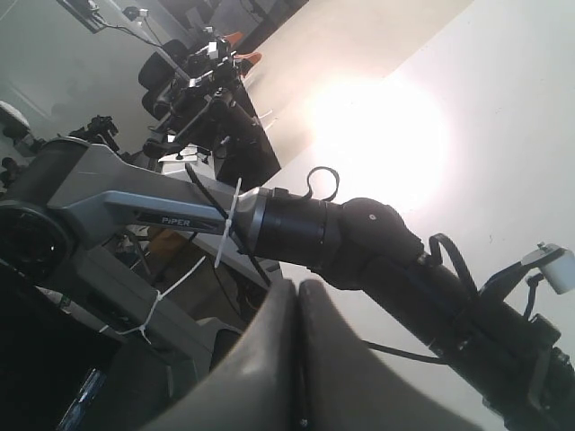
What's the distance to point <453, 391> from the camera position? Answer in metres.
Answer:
0.465 m
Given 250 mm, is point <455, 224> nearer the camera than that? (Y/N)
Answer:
N
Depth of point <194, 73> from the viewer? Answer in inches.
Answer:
56.7 in
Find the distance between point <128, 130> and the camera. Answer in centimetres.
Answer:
301.8 cm
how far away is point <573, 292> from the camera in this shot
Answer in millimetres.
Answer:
448 mm
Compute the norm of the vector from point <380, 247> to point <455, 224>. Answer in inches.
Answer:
11.0 in
